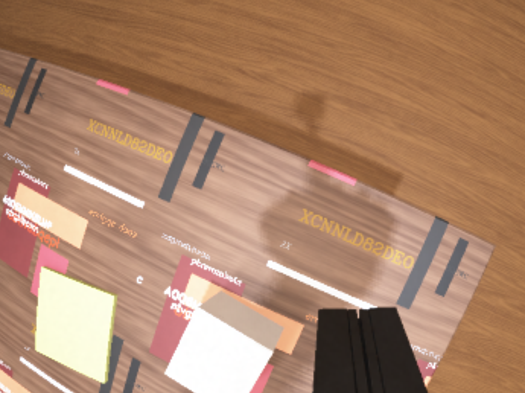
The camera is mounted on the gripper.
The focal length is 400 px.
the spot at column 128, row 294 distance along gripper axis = 0.207 metres
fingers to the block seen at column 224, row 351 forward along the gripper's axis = 0.132 metres
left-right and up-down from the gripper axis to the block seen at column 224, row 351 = Left: 0.078 metres, then down: 0.126 metres
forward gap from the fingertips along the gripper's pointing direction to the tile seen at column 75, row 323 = 0.192 metres
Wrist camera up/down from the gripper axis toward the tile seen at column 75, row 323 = Down
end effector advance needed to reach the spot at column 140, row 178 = 0.245 metres
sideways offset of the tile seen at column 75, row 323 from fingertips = Left: 0.253 metres
